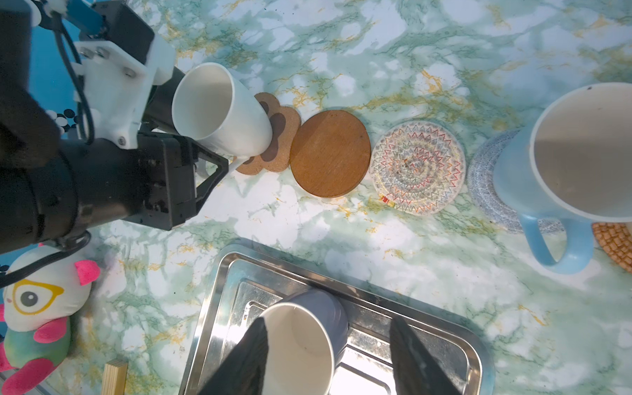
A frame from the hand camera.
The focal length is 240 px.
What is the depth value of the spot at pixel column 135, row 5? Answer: 487 millimetres.
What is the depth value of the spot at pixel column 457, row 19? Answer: 291 millimetres.
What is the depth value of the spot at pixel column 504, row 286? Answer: 240 millimetres.
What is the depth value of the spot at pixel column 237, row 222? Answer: 347 millimetres.
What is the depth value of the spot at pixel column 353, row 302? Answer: 279 millimetres.
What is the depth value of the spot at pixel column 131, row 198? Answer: 176 millimetres.
